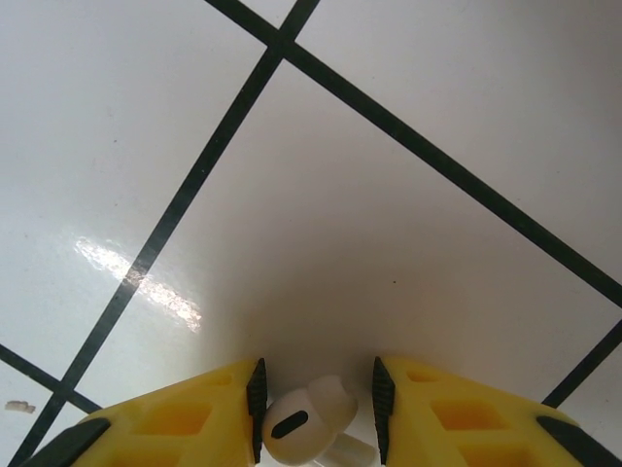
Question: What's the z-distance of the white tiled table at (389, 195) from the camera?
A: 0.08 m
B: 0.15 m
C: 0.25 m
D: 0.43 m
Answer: A: 0.08 m

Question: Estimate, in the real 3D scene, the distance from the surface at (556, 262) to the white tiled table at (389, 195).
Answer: 0.04 m.

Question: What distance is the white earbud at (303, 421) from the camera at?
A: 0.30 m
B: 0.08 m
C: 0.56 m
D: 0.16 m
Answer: B: 0.08 m

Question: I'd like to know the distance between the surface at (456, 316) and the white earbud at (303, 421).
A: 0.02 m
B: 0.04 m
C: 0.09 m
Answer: B: 0.04 m

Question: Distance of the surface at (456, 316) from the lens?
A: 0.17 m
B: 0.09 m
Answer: B: 0.09 m

